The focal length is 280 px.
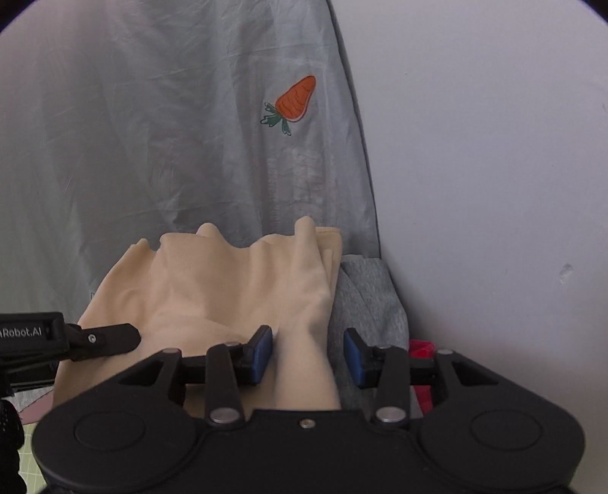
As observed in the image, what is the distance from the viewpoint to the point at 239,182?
0.253 metres

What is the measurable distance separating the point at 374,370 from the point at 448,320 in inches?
4.50

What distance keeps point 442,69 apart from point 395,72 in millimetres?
39

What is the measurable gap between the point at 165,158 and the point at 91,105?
98 mm

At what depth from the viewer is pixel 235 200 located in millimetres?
262

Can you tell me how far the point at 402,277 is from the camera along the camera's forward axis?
0.717 feet

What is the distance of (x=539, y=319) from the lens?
0.309ft

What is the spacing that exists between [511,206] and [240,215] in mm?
233

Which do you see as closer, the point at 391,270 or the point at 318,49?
the point at 318,49

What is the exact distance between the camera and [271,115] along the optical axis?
8.38 inches

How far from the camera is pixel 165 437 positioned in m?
0.044

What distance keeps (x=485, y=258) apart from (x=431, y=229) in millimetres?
46

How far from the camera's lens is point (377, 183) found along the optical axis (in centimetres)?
20.3

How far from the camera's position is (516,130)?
76 mm

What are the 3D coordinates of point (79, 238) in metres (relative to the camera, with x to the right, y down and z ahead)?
(-0.249, -0.028, 0.229)

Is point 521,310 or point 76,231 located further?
point 76,231

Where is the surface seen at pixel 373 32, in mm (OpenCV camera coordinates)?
(37, -136, 122)

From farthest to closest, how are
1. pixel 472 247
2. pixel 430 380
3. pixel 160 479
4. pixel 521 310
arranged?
pixel 472 247 → pixel 521 310 → pixel 430 380 → pixel 160 479

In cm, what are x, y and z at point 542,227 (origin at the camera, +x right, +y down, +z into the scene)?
(9.0, -1.4, 8.2)

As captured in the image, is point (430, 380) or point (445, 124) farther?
point (445, 124)

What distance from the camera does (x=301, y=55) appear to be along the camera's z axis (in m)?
0.169

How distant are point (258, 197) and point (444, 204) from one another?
0.175m

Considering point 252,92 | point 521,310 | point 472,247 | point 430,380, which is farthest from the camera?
point 252,92
